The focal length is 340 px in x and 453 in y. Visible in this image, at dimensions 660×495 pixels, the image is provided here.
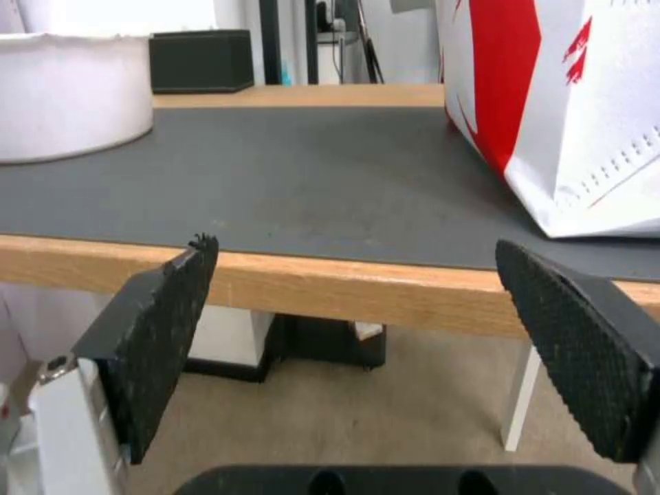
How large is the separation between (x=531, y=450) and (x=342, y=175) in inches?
39.40

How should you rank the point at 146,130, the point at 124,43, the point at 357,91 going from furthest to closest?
the point at 357,91 > the point at 146,130 > the point at 124,43

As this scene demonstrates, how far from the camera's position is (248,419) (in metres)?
1.08

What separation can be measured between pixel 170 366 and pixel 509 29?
22.5 cm

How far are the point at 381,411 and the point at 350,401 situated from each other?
0.336ft

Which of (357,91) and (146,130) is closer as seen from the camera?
(146,130)

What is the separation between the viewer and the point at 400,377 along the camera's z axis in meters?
1.18

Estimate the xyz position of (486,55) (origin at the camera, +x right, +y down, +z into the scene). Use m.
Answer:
(0.104, -0.096, 0.226)

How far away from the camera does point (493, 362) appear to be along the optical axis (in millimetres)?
1210

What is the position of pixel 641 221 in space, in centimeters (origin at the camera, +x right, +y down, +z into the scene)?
(18.4, -1.0, 19.8)

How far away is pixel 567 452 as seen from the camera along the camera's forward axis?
959mm

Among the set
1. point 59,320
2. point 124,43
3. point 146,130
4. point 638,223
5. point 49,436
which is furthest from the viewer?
point 59,320

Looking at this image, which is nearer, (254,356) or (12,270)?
(12,270)

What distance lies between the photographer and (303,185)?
11.88 inches

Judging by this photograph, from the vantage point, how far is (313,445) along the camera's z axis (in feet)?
3.31

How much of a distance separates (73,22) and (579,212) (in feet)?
3.74

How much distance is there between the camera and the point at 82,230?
0.854ft

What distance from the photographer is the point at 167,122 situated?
521 mm

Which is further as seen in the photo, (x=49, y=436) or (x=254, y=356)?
(x=254, y=356)

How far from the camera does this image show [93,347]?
0.07 metres

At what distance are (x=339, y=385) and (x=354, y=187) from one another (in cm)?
96.0

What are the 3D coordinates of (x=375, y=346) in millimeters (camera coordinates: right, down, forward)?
(157, 279, 1205)

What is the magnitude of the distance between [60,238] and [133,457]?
0.797 ft
